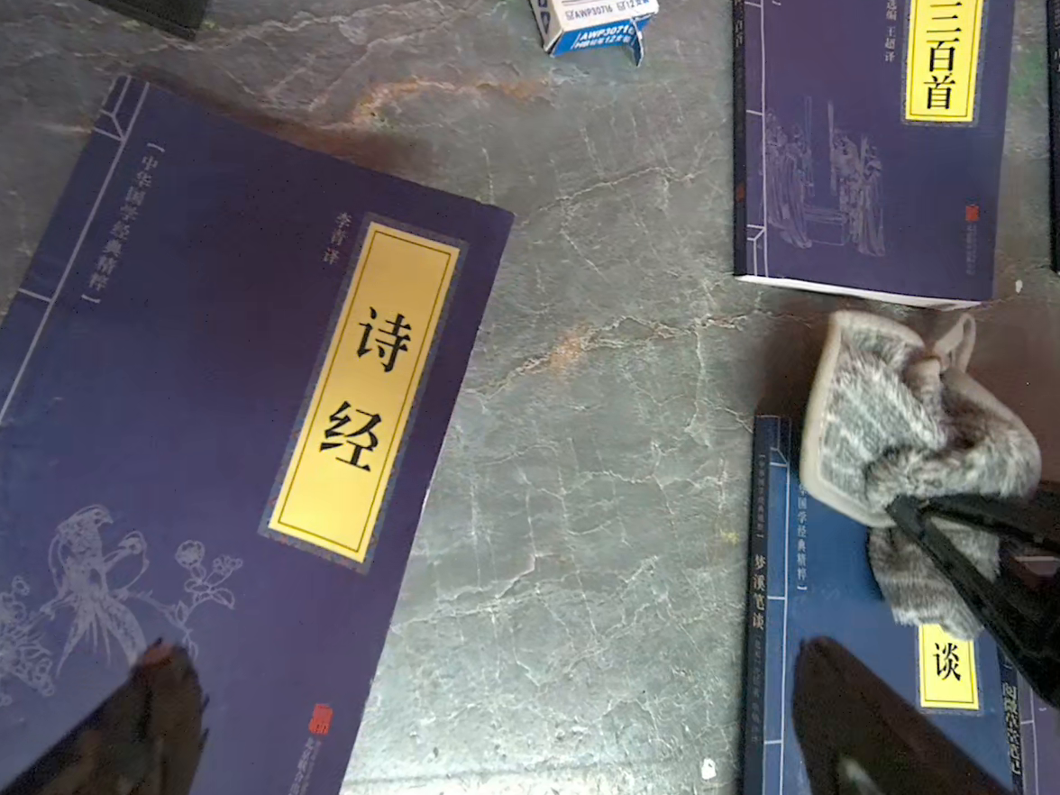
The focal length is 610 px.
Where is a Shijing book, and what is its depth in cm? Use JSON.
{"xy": [165, 449], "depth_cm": 17.4}
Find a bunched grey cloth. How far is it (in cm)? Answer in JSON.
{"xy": [913, 429], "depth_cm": 24.0}
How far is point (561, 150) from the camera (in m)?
0.25
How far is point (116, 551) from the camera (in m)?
0.17
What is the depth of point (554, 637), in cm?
22.3
